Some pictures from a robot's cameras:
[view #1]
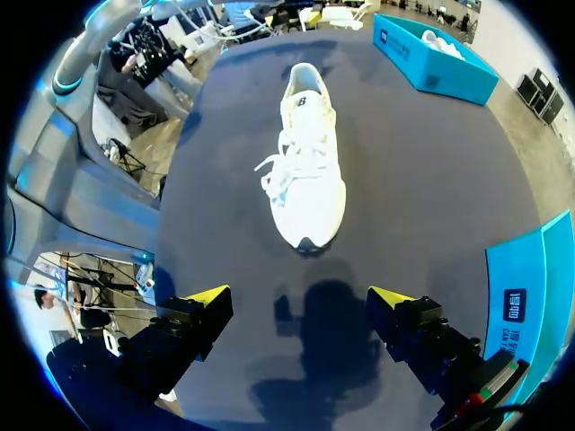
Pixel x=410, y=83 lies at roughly 34.1 centimeters from the camera.
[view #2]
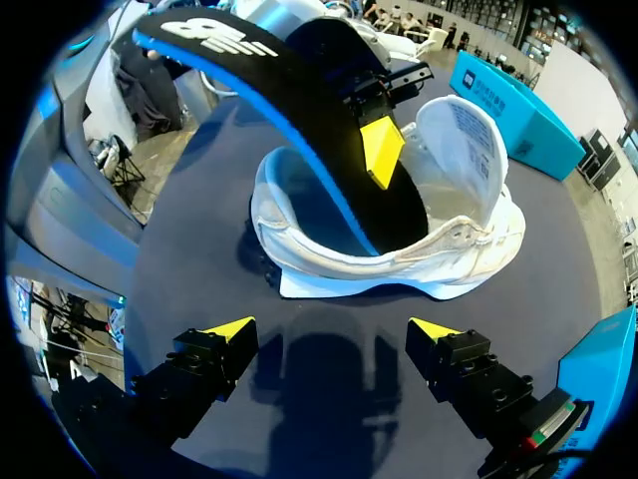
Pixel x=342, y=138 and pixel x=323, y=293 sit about 13.3 centimeters from each other.
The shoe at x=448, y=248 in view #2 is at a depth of 13.1 centimeters.
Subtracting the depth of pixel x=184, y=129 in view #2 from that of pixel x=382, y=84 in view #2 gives -145.4 centimeters.
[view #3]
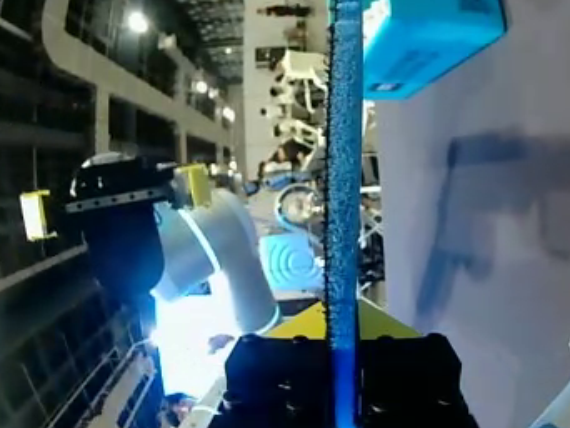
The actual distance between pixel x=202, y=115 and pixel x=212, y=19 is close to 230.5 centimeters.
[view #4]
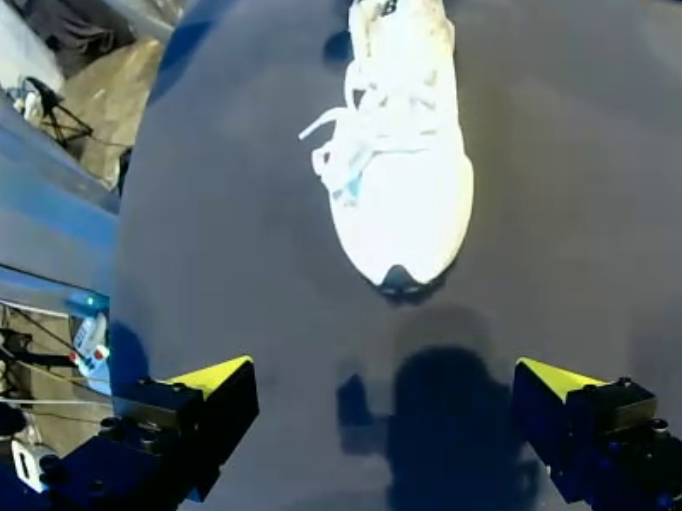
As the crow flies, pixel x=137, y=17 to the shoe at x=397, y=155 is 174.0 centimeters.
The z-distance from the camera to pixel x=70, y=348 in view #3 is 551.2 centimeters.
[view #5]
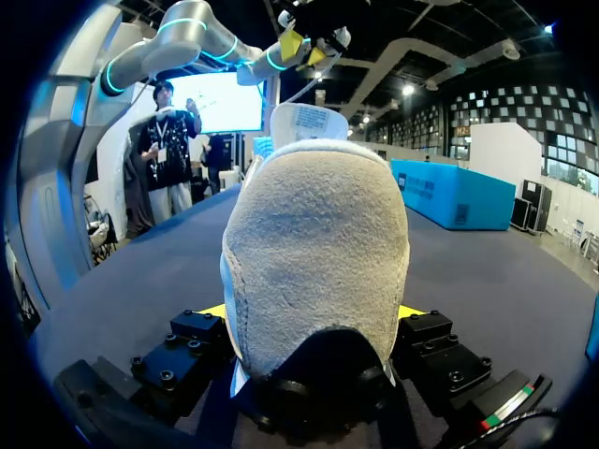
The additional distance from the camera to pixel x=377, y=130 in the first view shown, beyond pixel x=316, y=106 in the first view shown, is 5.8 centimeters.
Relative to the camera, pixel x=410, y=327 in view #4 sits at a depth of 25.8 centimeters.
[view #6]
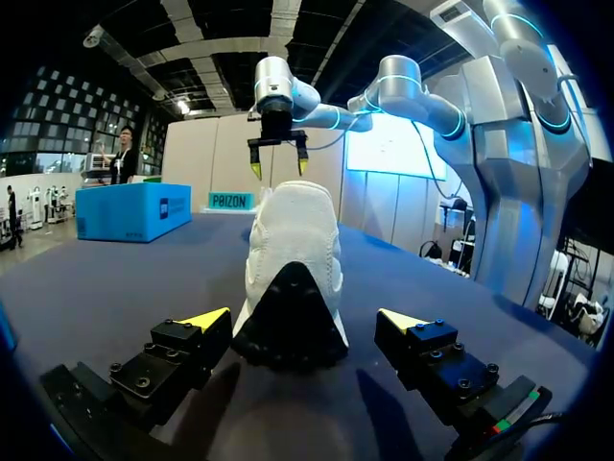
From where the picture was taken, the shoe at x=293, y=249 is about 11.0 centimeters away.
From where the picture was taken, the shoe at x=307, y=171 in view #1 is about 22.0 centimeters away.
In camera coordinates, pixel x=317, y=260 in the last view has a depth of 11.1 centimeters.
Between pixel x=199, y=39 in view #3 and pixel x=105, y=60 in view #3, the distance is 241.0 centimeters.
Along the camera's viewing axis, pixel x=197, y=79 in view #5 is 123.2 centimeters out.
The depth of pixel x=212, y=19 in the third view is 715.1 centimeters.
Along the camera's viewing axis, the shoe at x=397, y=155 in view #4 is 21.3 centimeters out.
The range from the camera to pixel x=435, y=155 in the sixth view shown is 152.5 centimeters.
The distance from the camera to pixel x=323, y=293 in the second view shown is 18.6 centimeters.
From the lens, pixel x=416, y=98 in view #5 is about 479.7 centimeters away.
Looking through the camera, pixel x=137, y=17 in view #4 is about 120.1 centimeters away.
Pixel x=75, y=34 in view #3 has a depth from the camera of 511.4 centimeters.
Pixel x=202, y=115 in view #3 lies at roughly 759.7 centimeters from the camera.
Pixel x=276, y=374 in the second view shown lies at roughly 16.0 centimeters from the camera.
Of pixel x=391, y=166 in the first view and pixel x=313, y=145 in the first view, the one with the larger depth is pixel x=391, y=166 in the first view.
